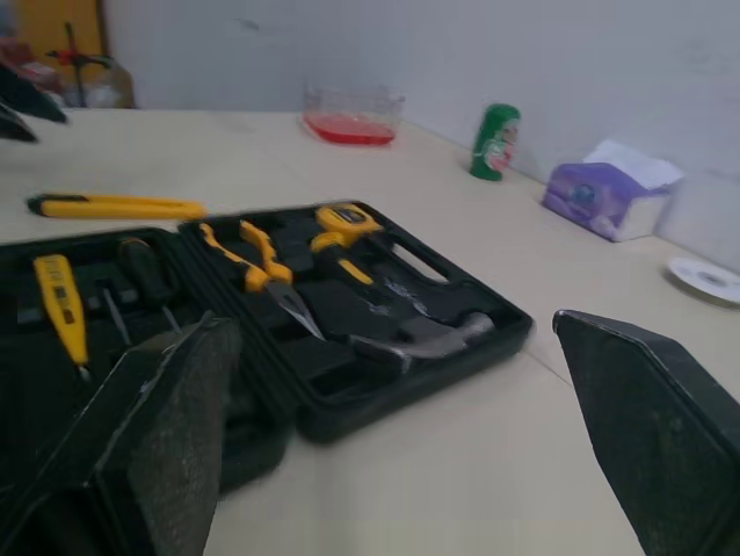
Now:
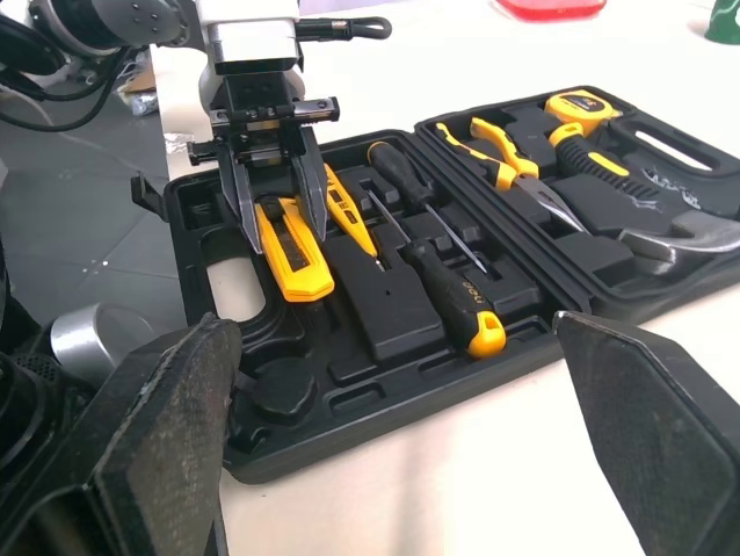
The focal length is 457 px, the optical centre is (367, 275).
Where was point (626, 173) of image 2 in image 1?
[370, 281]
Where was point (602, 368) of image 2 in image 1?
on the gripper
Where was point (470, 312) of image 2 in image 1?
hidden
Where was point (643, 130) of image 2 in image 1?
[399, 243]
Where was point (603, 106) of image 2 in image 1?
[365, 219]
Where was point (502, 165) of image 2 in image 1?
[254, 268]
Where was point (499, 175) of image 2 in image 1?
[248, 279]
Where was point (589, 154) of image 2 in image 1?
[340, 262]
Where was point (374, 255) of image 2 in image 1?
[80, 361]
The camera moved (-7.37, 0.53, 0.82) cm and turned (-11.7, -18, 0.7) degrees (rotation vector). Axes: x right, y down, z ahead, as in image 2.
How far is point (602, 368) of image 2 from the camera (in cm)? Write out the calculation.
In image 1: it moves with the camera, so can't triangulate
Depth by eye: about 8.2 cm
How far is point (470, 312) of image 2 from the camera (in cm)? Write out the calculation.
In image 1: hidden, so can't triangulate
Depth by eye: about 22.7 cm
